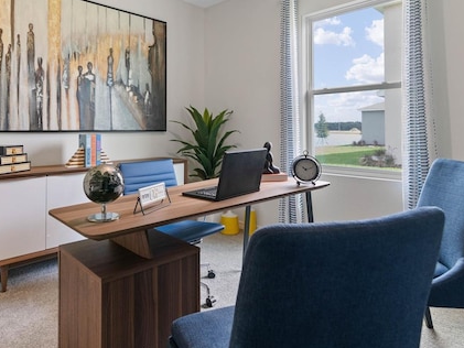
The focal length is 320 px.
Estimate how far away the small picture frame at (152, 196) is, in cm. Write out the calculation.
Edge pixels: (133, 211), (171, 200)
Real size: about 18.1 cm
Apparent size = sqrt((171 - 133)^2 + (211 - 200)^2) = 40 px
Depth = focal length * real size / apparent size = 320 * 18.1 / 40 = 144.8 cm
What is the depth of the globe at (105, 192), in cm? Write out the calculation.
Edge pixels: (104, 163), (103, 222)
Real size: about 23.4 cm
Apparent size = sqrt((104 - 103)^2 + (222 - 163)^2) = 59 px
Depth = focal length * real size / apparent size = 320 * 23.4 / 59 = 126.9 cm
